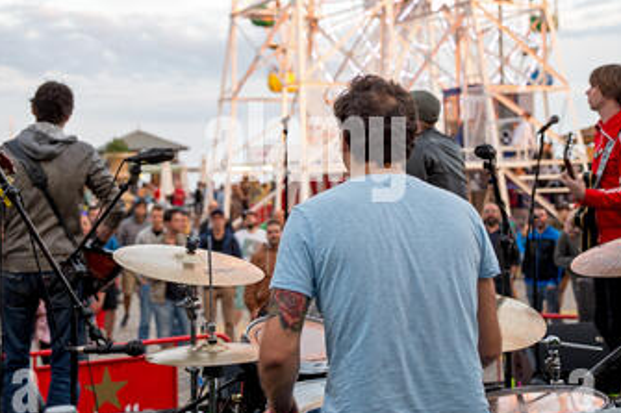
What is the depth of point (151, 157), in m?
4.625
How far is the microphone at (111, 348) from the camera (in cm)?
391.8
